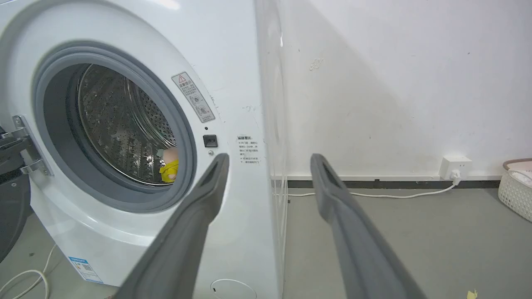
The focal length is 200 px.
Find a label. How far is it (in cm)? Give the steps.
Position in the image: (181, 79)
Endpoints: (178, 74), (210, 120)
Size in the image = sqrt((210 - 178)^2 + (120 - 74)^2) = 56 px
True size: about 8.2 cm
Distance = focal length * true size / size in the image = 200 * 8.2 / 56 = 29.3 cm
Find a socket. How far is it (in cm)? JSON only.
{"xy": [459, 163], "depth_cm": 78.4}
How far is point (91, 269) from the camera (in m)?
0.560
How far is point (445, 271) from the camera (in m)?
0.559
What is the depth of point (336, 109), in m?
0.789
